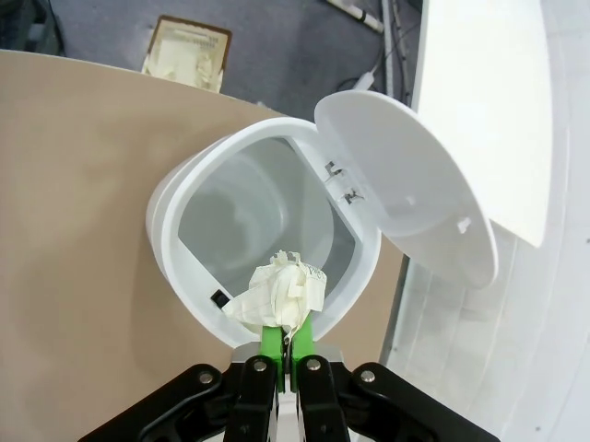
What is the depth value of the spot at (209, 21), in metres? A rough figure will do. 1.08
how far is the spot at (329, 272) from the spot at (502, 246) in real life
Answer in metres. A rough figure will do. 1.24
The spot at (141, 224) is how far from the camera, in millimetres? 271
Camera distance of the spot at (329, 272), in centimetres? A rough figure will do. 25
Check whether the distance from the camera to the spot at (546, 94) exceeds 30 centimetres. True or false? True
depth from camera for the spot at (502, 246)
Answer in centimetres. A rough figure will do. 118
